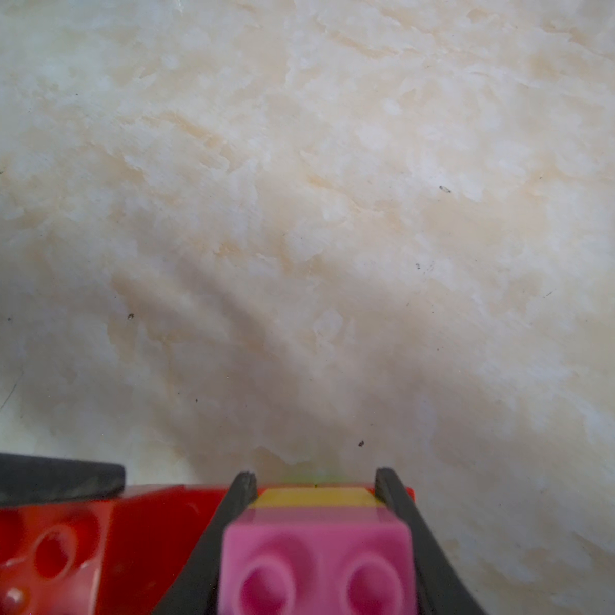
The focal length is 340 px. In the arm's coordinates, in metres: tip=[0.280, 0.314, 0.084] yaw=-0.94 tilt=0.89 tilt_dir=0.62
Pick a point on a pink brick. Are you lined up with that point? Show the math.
Pink brick: at (318, 565)
Where the gripper would land if it went straight down: (319, 492)
Gap right in the picture ≈ 0.000 m
Gap up in the picture ≈ -0.007 m
Picture right, in the arm's axes = (cos(yaw), sin(yaw)) = (cos(-0.94), sin(-0.94)) = (0.590, -0.808)
Picture up, in the arm's axes = (-sin(yaw), cos(yaw)) = (0.808, 0.590)
Move = gap right * picture right + gap up * picture up = 0.000 * (0.590, -0.808) + (-0.007) * (0.808, 0.590) = (-0.006, -0.004) m
Goal = tip + move = (0.280, 0.314) + (-0.006, -0.004) = (0.274, 0.310) m
Distance to move = sqrt((-0.006)^2 + (-0.004)^2) = 0.007 m
Lined up (within 0.02 m)? 0.007 < 0.02, so yes
